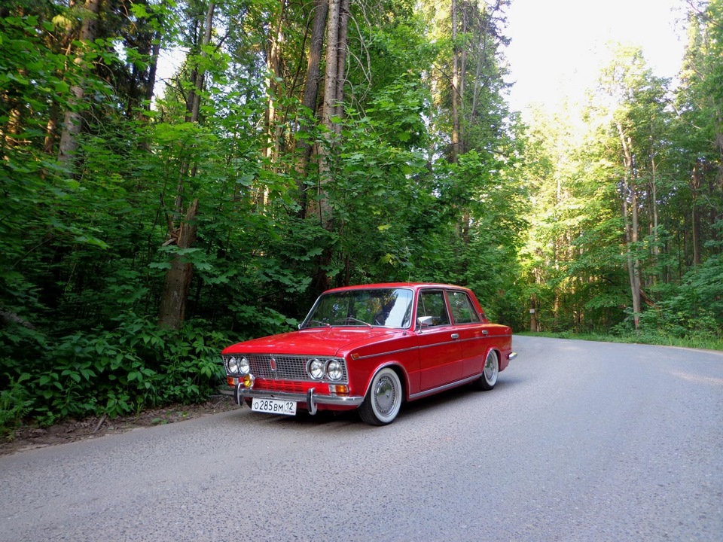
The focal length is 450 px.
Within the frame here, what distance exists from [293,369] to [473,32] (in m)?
21.2

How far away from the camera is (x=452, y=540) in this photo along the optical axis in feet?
8.43

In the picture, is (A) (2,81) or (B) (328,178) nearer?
(A) (2,81)

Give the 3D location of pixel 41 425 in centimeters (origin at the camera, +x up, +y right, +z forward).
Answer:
(-172, -356, 504)

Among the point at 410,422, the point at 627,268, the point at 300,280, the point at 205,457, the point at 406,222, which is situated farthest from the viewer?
the point at 627,268

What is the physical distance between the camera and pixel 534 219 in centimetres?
3244

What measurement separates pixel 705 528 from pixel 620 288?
31802 mm

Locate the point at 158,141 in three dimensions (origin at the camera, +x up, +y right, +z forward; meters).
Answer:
(1.71, -2.68, 5.99)

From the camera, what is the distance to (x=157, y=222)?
6859mm

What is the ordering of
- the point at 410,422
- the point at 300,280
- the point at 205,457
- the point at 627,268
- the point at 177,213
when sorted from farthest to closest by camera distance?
the point at 627,268 → the point at 300,280 → the point at 177,213 → the point at 410,422 → the point at 205,457

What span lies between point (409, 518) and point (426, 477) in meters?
0.72

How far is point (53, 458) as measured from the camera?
420cm

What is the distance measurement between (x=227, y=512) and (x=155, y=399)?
3533mm

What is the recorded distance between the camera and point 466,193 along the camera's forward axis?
10.7m

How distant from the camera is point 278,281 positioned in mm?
7984

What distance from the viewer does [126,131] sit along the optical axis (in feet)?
23.4

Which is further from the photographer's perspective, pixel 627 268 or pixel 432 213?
pixel 627 268

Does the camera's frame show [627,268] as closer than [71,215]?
No

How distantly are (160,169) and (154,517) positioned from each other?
4.83m

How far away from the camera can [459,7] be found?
69.0ft

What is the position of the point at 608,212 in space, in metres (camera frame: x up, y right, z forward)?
(3.90, 16.55, 30.28)

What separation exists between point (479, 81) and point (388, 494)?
2190 cm

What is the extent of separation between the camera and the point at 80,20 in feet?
27.2
